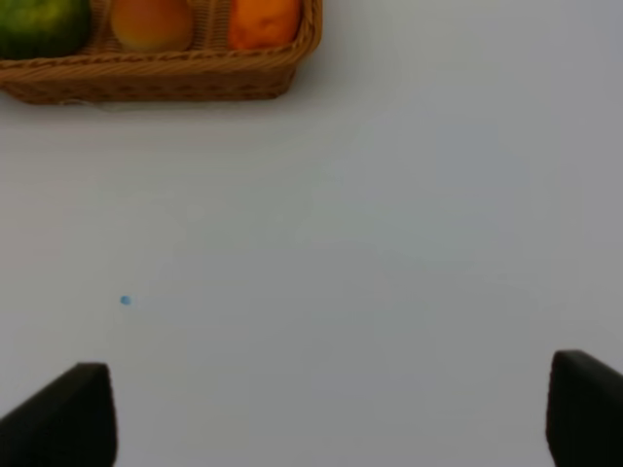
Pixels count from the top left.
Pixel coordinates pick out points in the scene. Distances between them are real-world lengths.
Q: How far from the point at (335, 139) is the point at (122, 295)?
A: 20.2 centimetres
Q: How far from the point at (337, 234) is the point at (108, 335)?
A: 17.0 centimetres
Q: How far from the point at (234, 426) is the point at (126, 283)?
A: 12.8 centimetres
